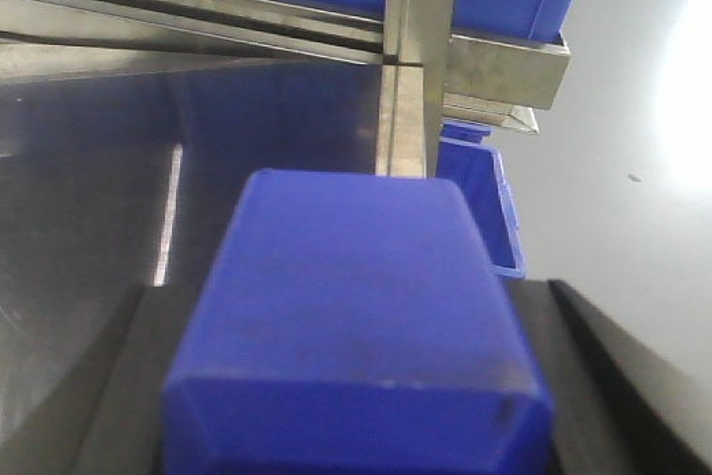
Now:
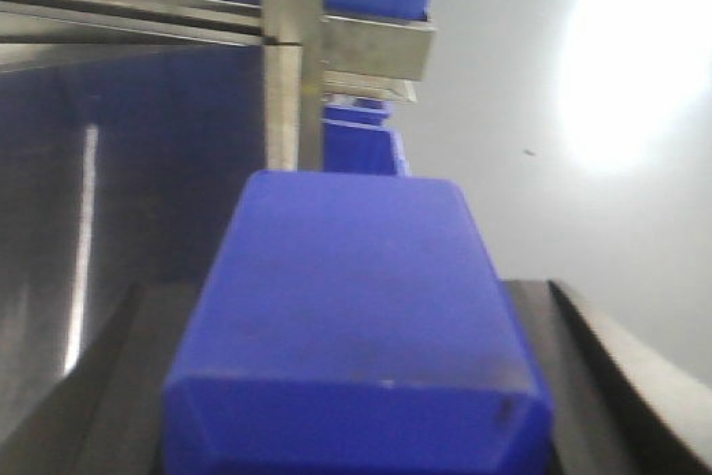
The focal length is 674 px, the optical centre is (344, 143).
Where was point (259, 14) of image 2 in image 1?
[381, 30]
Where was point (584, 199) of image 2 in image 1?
[691, 234]
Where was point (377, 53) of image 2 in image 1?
[501, 77]
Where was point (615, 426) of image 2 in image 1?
on the gripper
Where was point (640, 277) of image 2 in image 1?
out of view
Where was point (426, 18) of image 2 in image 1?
[560, 41]
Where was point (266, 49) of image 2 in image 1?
[385, 69]
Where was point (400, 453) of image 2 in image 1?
on the gripper
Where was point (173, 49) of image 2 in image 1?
[287, 64]
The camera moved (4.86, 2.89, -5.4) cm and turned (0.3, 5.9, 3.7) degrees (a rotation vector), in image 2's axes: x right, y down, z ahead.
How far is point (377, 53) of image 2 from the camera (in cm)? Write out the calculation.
In image 1: (501, 77)
Lens distortion: small
With the camera's turn undone = (501, 77) rotated by (-0.3, -5.9, -3.7) degrees = (425, 74)
Disparity in x = 425 - 377 = 48 px
Pixels from centre = 425 - 344 = 81 px
Depth = (focal length * move right - pixels from centre * move ahead) / disparity = (674 * 4.86 - 81 * (-5.4)) / 48 = (3275.64 - (-437.4)) / 48 = 3713.04 / 48 = 77.4 cm
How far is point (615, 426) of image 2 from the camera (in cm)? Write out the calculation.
In image 1: it moves with the camera, so can't triangulate
Estimated depth ≈ 8.2 cm
